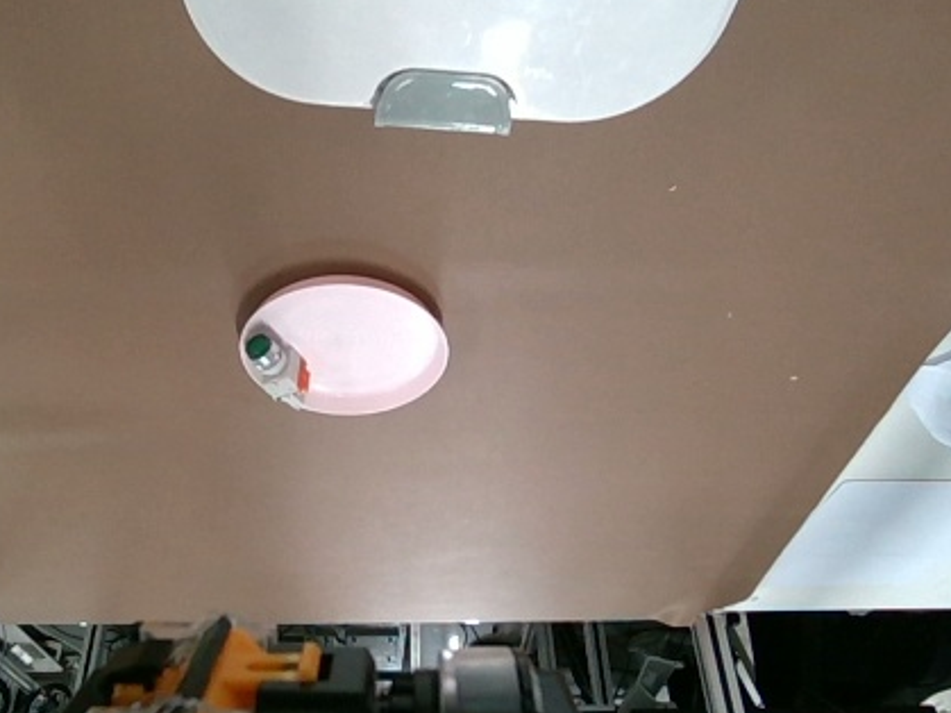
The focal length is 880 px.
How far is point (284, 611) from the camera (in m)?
1.279
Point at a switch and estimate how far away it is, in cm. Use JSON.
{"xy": [278, 366], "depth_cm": 78.0}
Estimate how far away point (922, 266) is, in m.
0.705
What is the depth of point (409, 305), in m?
0.725
